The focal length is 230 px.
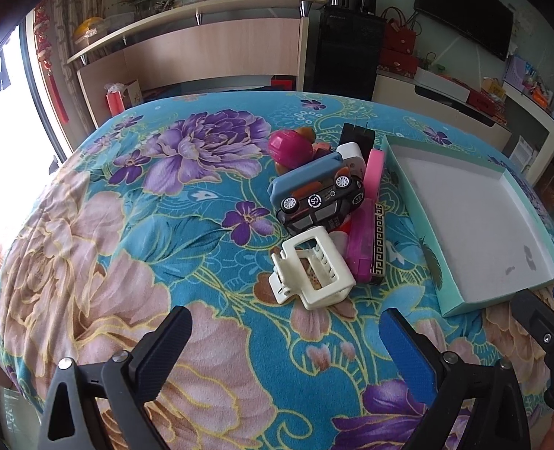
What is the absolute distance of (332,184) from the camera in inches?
6.68

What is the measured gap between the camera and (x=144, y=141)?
0.302 m

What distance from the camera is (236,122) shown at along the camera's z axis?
0.326 m

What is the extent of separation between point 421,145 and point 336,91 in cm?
108.4

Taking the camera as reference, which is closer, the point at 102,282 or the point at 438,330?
the point at 438,330

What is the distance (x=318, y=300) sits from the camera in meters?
0.133

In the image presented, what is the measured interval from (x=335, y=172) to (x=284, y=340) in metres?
0.131

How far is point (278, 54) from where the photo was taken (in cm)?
110.3

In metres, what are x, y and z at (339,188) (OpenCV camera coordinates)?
(0.047, -0.028, 0.166)

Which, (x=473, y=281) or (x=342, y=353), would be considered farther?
(x=473, y=281)

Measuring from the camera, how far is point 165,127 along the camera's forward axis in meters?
0.330

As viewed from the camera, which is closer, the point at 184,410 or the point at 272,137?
the point at 184,410

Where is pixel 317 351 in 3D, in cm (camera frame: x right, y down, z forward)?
(2.6, 8.3, 13.1)

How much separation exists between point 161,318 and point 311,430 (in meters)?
0.130

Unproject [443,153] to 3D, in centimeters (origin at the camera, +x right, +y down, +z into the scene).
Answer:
(24.8, -11.4, 26.6)

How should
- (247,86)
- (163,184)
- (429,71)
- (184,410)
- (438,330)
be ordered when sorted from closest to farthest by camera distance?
(184,410), (438,330), (163,184), (429,71), (247,86)

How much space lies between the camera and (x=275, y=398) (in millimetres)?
112

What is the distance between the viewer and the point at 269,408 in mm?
108

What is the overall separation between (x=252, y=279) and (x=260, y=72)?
145.9cm

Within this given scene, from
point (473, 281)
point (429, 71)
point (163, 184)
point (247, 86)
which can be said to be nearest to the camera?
point (473, 281)

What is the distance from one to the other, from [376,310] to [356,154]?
0.476 feet

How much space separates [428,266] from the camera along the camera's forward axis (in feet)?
0.561

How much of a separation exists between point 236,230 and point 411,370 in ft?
0.537
